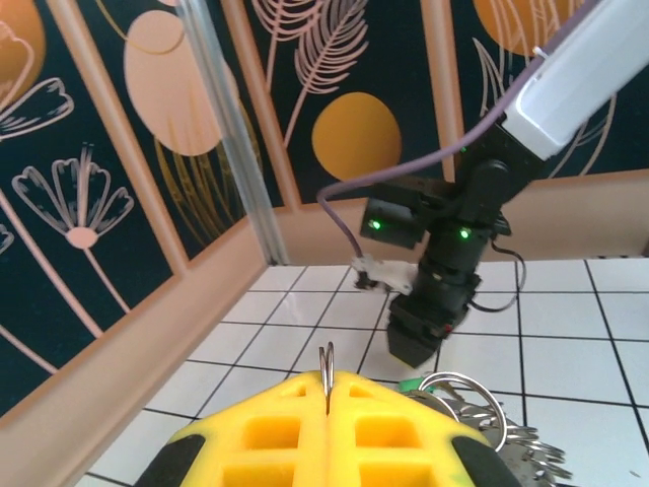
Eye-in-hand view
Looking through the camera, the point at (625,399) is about 41 centimetres away.
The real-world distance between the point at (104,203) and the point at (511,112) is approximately 55 centimetres.
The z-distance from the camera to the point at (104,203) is 59 centimetres.
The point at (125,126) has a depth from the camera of 62 centimetres.
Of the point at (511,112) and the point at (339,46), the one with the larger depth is the point at (339,46).
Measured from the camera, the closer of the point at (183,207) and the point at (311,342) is the point at (311,342).
